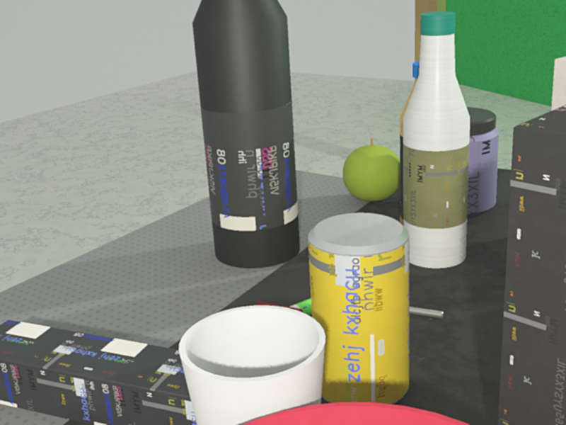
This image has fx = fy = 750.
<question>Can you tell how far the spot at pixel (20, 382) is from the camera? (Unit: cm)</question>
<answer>52.4 cm</answer>
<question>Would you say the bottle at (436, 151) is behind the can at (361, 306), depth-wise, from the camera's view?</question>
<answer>yes</answer>
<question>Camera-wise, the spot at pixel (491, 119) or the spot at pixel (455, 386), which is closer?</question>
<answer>the spot at pixel (455, 386)</answer>
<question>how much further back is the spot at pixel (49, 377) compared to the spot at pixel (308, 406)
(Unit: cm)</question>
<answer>15.3 cm</answer>
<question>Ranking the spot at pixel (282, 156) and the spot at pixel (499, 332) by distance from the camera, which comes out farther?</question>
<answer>the spot at pixel (282, 156)</answer>
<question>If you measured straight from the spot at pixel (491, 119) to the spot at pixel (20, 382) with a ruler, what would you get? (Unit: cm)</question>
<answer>53.7 cm</answer>
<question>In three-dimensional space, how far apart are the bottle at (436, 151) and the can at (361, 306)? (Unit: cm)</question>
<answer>24.2 cm</answer>
